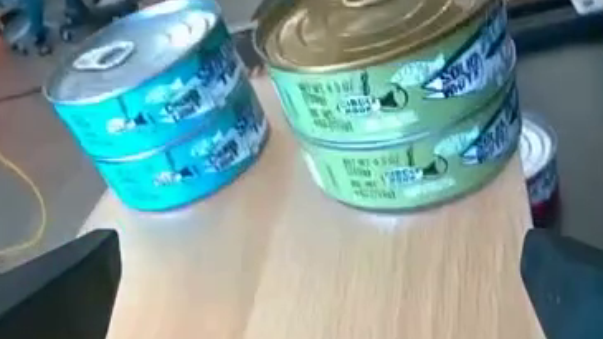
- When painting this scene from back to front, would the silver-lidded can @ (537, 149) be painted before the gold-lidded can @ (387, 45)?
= yes
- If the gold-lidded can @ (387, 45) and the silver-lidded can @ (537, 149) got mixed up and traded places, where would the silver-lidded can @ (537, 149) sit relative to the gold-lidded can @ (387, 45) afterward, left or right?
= left
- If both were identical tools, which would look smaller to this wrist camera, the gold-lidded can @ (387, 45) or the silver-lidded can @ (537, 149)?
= the silver-lidded can
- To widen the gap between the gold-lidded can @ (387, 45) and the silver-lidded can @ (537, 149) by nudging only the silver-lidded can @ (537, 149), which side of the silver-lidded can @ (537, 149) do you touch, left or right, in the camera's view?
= left
